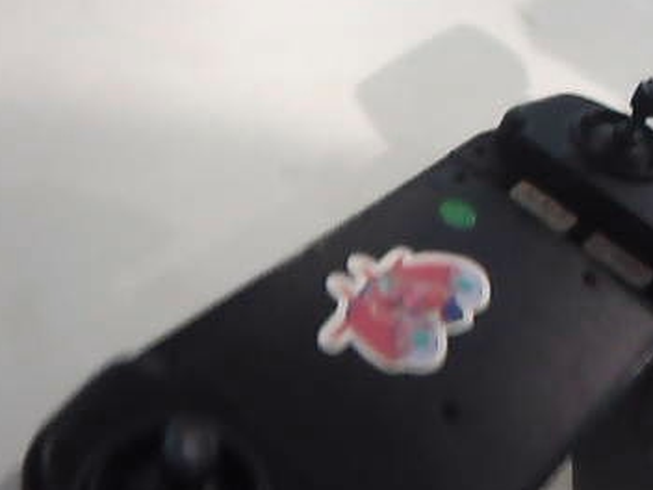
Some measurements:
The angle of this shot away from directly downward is 42 degrees.
